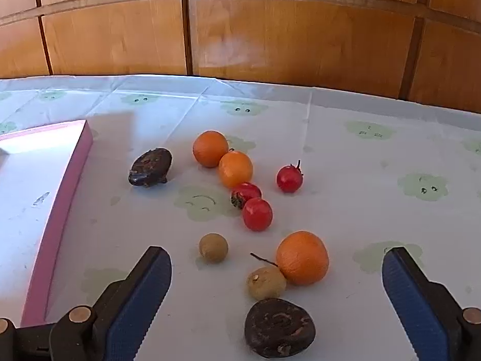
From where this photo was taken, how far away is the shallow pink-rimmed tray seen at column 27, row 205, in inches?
about 10.3 inches
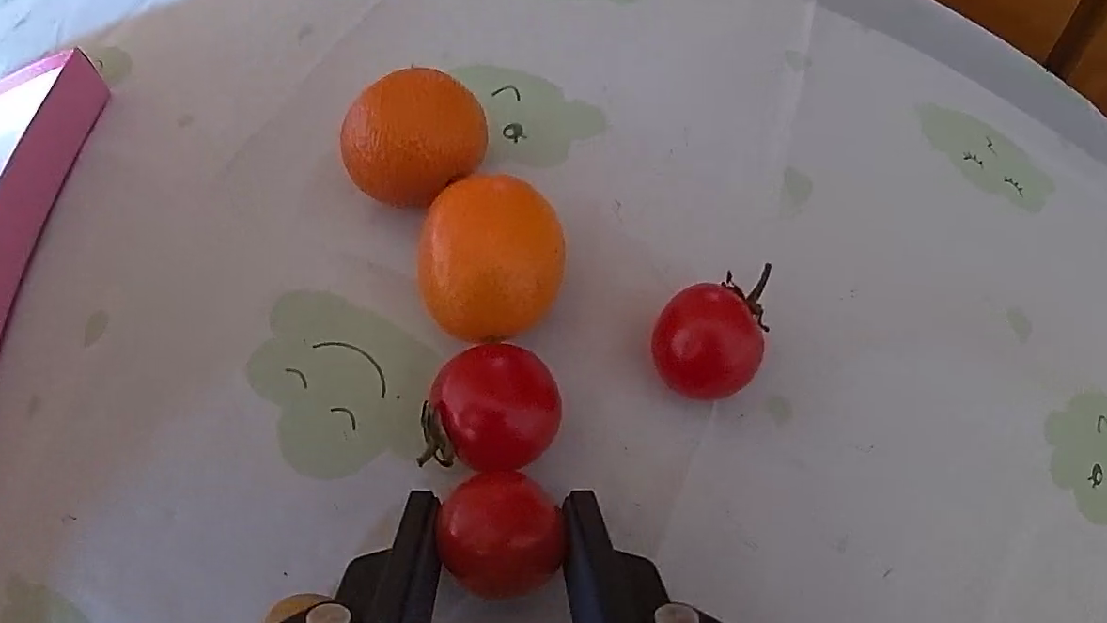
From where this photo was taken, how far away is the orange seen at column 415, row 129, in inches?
about 5.4 inches
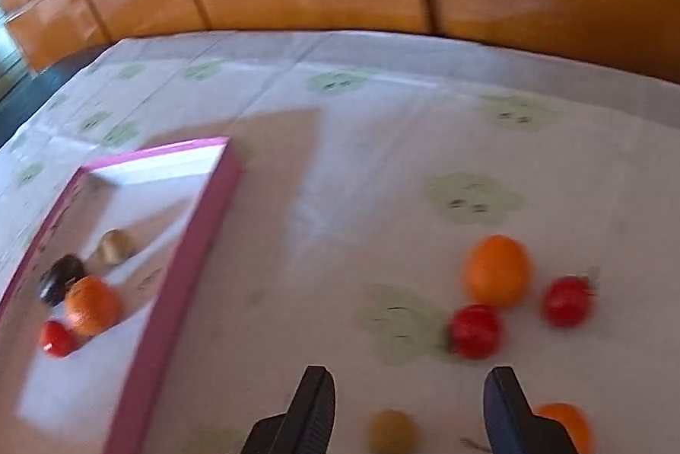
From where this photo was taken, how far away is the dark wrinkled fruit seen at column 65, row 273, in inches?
about 10.8 inches
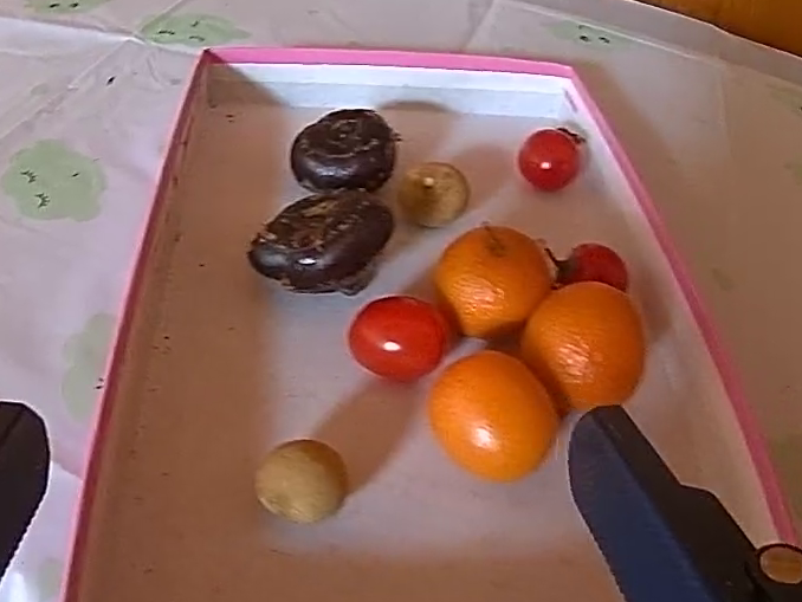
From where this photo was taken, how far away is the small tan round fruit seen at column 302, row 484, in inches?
about 7.1 inches
